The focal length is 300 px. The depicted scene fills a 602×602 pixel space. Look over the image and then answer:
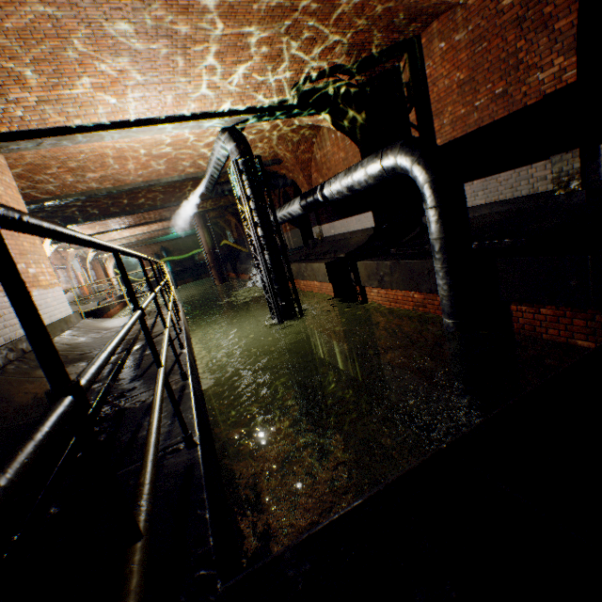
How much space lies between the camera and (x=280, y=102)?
7.79m

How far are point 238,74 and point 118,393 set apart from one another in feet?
22.0

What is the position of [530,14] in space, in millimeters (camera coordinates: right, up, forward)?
(3662, 4561, 4793)

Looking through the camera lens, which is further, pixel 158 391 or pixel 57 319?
pixel 57 319

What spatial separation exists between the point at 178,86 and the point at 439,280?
6.50 meters

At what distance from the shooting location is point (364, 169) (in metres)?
6.12

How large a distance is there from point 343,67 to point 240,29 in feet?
9.76

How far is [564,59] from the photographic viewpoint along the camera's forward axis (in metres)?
4.75

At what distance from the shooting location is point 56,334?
5.77m

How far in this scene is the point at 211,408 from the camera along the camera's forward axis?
21.4 ft

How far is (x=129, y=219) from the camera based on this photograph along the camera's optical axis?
1889cm

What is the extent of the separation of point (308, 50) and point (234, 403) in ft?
38.3

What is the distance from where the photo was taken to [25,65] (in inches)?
188

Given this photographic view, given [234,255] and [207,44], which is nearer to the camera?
[207,44]

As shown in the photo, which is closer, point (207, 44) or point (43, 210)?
point (207, 44)

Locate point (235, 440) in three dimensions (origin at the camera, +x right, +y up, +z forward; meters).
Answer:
(-2.04, -4.37, 9.41)

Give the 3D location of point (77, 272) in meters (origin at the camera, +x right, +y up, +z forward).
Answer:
(-18.66, 2.40, 25.14)

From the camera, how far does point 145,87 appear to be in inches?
235

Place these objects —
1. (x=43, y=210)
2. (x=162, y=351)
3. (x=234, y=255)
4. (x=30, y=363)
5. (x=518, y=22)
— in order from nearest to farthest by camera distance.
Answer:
(x=162, y=351)
(x=30, y=363)
(x=518, y=22)
(x=43, y=210)
(x=234, y=255)

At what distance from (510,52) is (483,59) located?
52 centimetres

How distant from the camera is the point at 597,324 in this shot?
3.79m

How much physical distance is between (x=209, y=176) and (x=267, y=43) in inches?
272

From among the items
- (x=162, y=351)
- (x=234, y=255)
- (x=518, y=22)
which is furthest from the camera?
(x=234, y=255)
